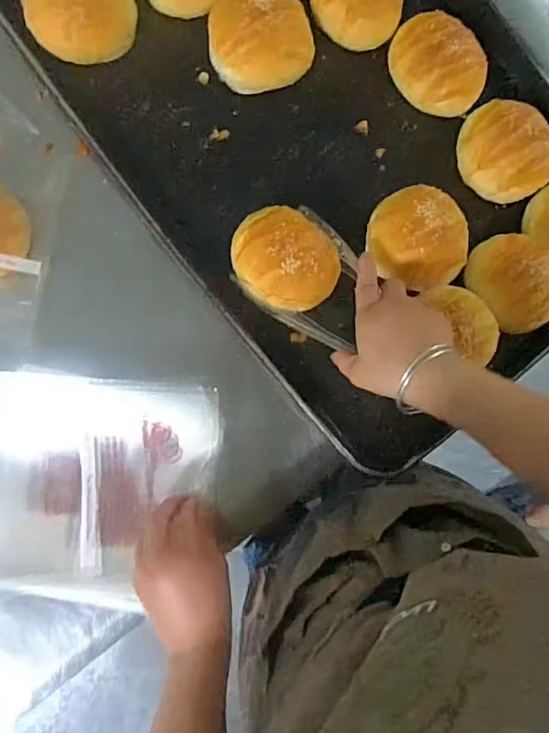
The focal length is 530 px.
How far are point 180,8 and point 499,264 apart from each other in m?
0.38

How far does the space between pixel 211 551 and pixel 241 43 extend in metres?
0.44

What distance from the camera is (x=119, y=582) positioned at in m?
0.49

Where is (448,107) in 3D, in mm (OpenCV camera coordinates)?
(169, -250, 486)

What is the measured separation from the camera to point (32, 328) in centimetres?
51.3

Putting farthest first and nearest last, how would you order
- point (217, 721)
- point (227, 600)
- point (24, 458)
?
point (24, 458), point (227, 600), point (217, 721)

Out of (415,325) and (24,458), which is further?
(24,458)

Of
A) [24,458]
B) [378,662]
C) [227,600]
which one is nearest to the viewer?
[378,662]

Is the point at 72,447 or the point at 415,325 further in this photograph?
the point at 72,447

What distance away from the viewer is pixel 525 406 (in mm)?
352

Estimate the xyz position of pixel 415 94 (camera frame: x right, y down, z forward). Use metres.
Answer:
(0.136, -0.261, 0.485)

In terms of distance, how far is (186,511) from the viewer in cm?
46.9

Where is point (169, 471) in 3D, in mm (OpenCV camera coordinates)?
(-93, 94, 496)

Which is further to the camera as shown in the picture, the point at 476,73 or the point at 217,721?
the point at 476,73

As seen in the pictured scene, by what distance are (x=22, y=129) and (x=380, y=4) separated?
1.164ft

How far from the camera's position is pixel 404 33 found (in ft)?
1.55

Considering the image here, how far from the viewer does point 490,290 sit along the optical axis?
484 mm

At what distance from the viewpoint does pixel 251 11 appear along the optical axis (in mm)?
451

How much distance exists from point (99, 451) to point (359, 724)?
0.35 m

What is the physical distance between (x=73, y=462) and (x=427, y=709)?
37.8 centimetres

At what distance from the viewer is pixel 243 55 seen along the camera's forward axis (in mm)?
467

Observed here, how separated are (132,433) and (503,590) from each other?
354mm

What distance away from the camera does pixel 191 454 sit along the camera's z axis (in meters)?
0.49
